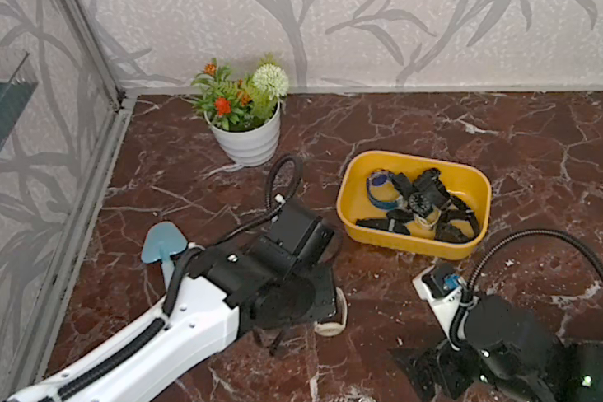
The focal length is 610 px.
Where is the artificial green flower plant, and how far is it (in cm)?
(232, 103), 100.4 cm
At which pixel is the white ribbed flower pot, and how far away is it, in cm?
(255, 145), 106.4 cm
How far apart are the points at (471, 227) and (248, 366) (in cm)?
41.7
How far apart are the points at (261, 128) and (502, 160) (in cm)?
44.4
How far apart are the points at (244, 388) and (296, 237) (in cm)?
35.5
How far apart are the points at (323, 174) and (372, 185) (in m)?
0.098
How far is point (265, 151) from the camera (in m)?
1.086
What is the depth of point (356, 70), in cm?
123.7
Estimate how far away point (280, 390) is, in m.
0.861
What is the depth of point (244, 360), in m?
0.887
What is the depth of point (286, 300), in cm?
60.9
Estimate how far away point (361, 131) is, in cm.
117.6
